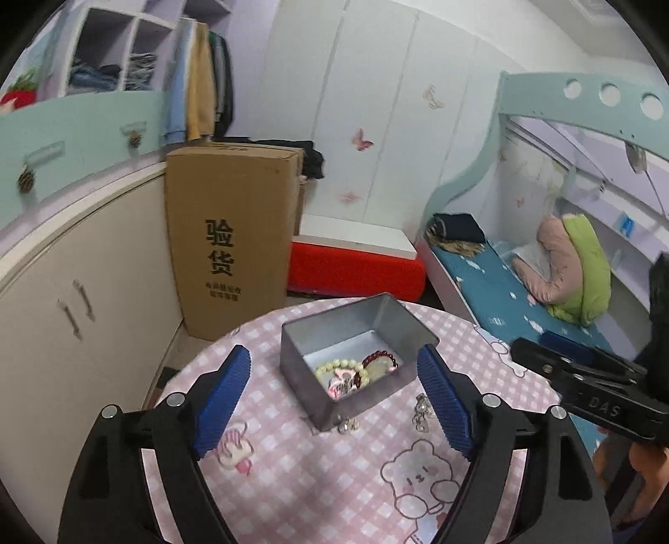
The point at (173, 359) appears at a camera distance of 960 mm.
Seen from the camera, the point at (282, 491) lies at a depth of 162 mm.
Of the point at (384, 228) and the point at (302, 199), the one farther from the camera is the point at (384, 228).
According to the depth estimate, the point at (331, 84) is 1107 mm from the camera.
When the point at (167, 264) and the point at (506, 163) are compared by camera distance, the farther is the point at (506, 163).
